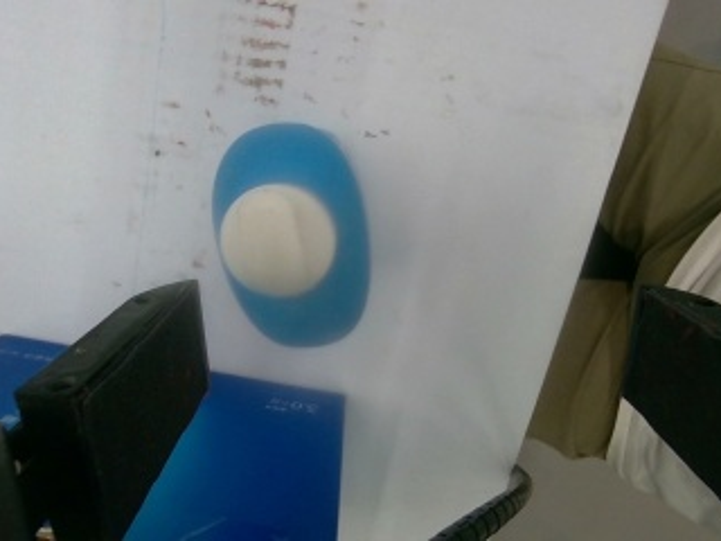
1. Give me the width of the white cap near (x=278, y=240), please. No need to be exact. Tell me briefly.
My estimate is 31 mm.
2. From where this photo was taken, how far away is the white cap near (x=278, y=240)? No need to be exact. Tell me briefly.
About 125 mm from the camera.
